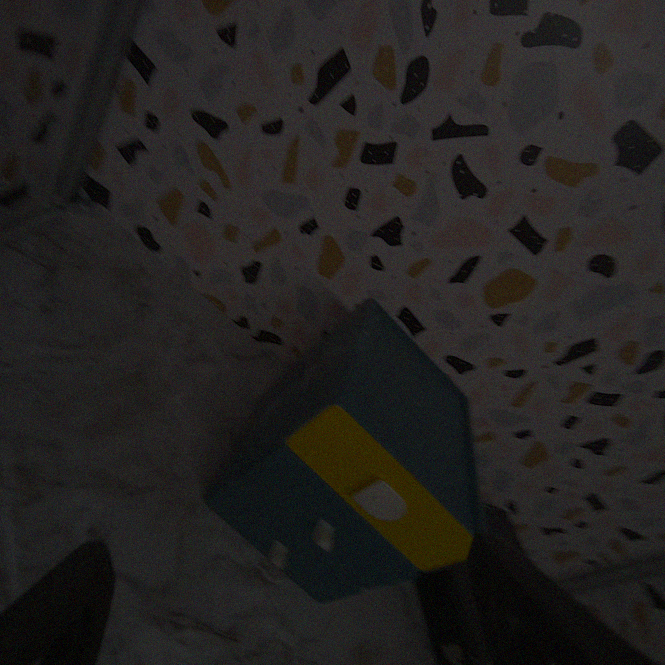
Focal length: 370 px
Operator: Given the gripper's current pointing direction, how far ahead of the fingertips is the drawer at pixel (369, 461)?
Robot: 6.7in.
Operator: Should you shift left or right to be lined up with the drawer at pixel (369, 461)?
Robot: Easy: right.
